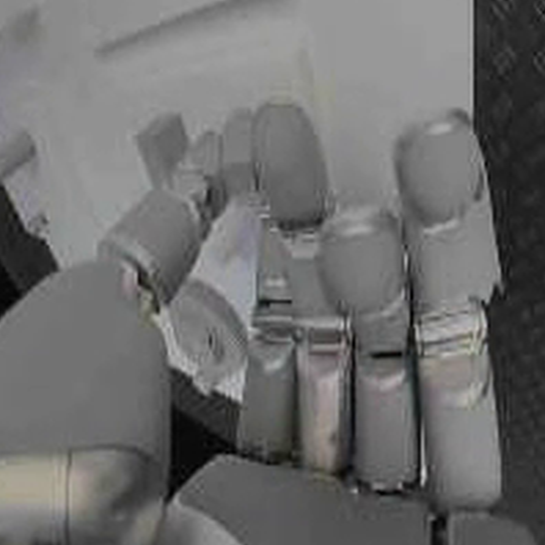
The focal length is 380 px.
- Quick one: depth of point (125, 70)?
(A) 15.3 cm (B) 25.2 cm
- (A) 15.3 cm
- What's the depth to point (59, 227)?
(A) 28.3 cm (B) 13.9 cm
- (A) 28.3 cm
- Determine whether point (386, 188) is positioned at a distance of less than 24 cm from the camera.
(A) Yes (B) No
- (A) Yes
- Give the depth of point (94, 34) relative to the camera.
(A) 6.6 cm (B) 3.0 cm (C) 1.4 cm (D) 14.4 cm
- (D) 14.4 cm
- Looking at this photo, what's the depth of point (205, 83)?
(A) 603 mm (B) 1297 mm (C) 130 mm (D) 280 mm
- (C) 130 mm
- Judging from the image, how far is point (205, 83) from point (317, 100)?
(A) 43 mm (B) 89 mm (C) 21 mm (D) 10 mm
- (A) 43 mm
